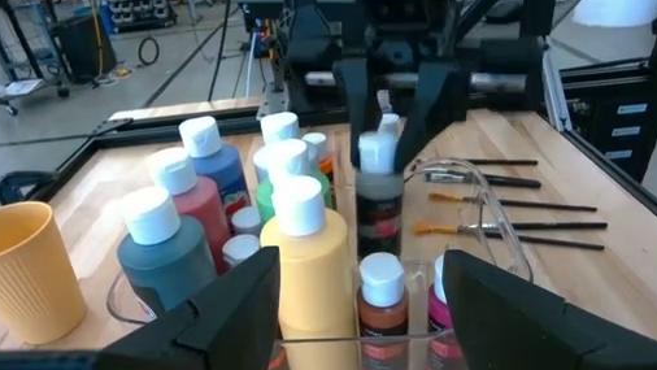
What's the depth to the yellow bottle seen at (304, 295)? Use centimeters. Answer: 23.1 cm
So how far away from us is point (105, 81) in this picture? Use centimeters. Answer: 407.0 cm
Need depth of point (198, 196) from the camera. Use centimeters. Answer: 27.8 cm
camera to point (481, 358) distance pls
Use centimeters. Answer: 8.6 cm
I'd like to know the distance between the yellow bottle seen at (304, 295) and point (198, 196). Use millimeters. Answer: 102 mm
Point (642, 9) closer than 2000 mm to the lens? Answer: no
